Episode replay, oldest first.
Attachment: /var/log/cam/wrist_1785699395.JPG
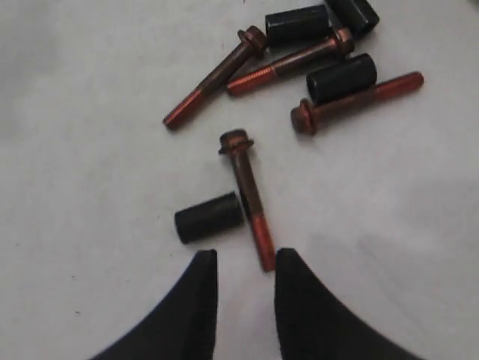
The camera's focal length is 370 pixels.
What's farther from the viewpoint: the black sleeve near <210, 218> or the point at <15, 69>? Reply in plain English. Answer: The point at <15, 69>, it's more distant.
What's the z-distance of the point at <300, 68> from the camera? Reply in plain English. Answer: 212 millimeters from the camera.
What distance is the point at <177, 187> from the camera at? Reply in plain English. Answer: Depth: 205 millimeters.
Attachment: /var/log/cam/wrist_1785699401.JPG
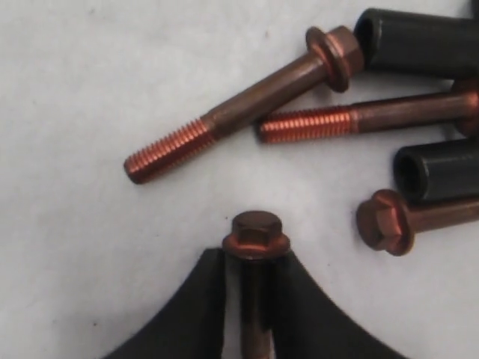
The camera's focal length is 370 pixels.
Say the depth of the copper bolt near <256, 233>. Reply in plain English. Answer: About 102 millimeters from the camera.
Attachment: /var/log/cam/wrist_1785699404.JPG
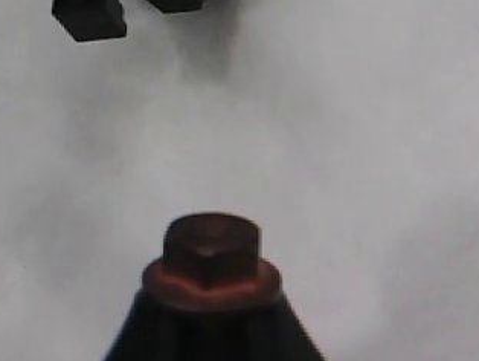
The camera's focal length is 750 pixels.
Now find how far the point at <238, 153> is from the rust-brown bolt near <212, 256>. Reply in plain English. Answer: Looks like 259 millimeters.
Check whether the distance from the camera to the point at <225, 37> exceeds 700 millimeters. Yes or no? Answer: No
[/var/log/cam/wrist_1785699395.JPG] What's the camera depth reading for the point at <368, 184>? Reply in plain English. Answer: 201 millimeters from the camera.
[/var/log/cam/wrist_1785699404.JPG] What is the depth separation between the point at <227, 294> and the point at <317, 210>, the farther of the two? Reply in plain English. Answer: It's 259 millimeters deeper.
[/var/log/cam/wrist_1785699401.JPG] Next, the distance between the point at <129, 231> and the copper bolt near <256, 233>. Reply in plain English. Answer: It's about 38 millimeters.
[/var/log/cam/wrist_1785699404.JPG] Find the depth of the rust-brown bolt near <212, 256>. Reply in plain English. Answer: Looks like 100 millimeters.
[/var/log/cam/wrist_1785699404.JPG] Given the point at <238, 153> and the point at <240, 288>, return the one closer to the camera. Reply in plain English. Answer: The point at <240, 288> is closer.
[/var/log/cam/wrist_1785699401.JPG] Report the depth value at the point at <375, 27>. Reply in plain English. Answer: The camera is 100 millimeters from the point at <375, 27>.
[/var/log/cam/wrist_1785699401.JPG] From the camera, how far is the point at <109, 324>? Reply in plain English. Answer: The camera is 112 millimeters from the point at <109, 324>.
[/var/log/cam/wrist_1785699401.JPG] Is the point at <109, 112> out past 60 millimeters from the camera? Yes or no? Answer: Yes
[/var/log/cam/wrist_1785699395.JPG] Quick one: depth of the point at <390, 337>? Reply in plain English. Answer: It's about 189 millimeters away.
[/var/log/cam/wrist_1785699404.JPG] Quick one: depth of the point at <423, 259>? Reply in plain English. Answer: It's about 367 millimeters away.
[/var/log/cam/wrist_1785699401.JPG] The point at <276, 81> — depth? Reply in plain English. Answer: Maybe 101 millimeters.
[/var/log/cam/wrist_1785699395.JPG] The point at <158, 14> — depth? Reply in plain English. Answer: The depth is 223 millimeters.
